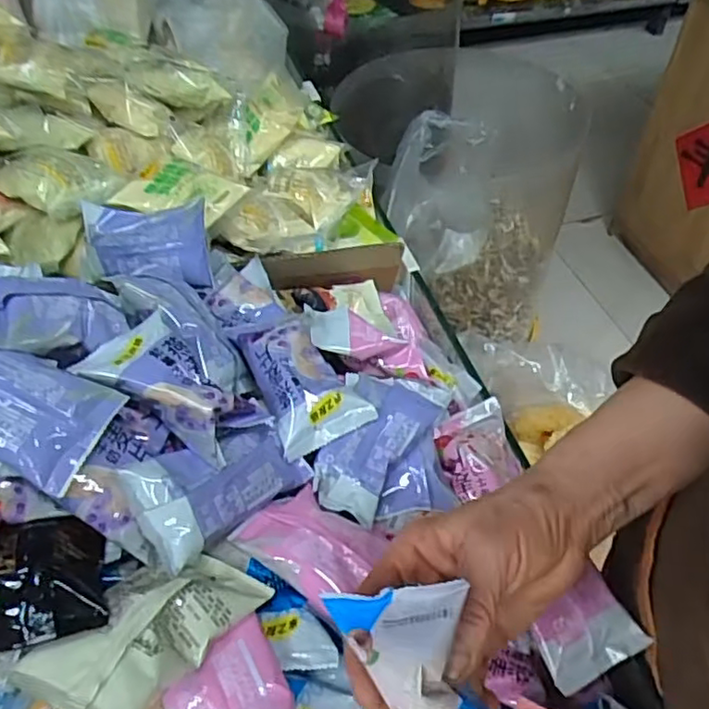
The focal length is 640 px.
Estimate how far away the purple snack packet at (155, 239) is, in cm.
49.2
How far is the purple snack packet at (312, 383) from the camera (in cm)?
44.6
